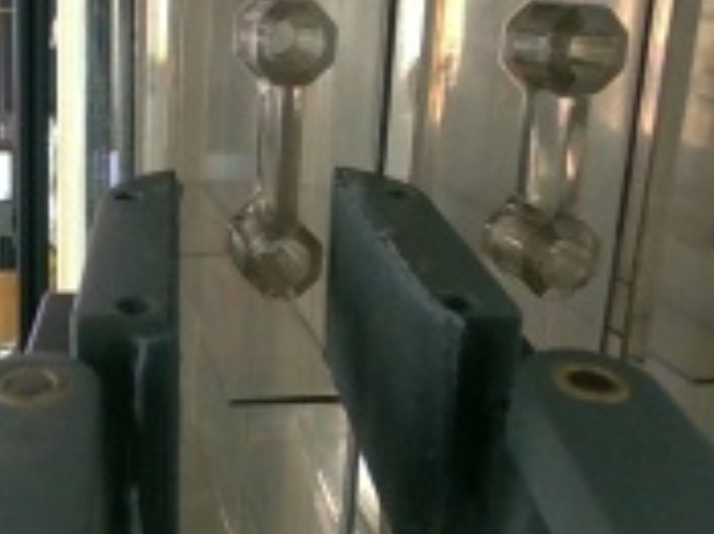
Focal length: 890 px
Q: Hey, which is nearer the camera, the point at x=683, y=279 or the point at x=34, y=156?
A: The point at x=683, y=279
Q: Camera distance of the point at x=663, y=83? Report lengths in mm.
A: Approx. 106 mm
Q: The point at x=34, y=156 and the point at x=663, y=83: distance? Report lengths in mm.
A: Approx. 912 mm
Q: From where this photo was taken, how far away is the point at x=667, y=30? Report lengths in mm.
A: Approx. 116 mm
